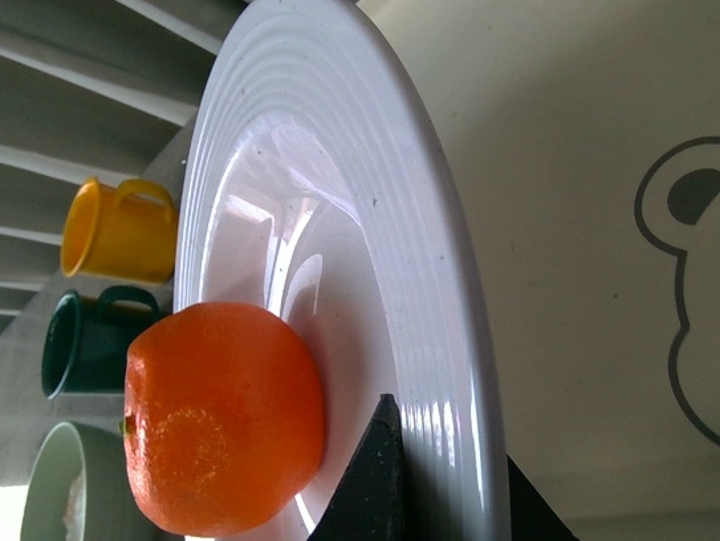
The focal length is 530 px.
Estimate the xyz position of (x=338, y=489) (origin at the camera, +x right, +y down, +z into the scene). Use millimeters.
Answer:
(-3, 30, 72)

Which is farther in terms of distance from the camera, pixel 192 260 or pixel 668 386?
pixel 192 260

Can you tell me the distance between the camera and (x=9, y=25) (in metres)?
0.379

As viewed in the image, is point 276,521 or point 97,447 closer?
point 276,521

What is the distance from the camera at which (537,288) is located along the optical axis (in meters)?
0.177

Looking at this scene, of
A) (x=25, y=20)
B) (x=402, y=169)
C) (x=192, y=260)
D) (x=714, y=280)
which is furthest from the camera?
(x=25, y=20)

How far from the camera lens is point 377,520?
0.216 ft

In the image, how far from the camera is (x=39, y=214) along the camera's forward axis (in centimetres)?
59.8

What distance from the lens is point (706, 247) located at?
0.140 m

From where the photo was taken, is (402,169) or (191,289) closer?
(402,169)

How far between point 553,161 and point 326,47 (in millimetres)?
114

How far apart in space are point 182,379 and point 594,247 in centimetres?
13.0

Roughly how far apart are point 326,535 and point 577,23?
19.6 centimetres

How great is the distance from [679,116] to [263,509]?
0.551 feet

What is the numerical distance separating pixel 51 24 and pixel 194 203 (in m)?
0.281

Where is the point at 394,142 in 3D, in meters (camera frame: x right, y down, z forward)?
(0.005, -0.018, 0.074)

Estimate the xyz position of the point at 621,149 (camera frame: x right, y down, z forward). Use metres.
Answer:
(0.084, -0.039, 0.167)

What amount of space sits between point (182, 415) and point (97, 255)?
0.289 metres

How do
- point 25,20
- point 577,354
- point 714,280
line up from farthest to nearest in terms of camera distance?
point 25,20 → point 577,354 → point 714,280

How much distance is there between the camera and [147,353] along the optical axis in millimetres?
150

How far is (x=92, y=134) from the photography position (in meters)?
0.498

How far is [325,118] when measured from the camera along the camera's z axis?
0.350 feet

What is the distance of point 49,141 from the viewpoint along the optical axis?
481mm
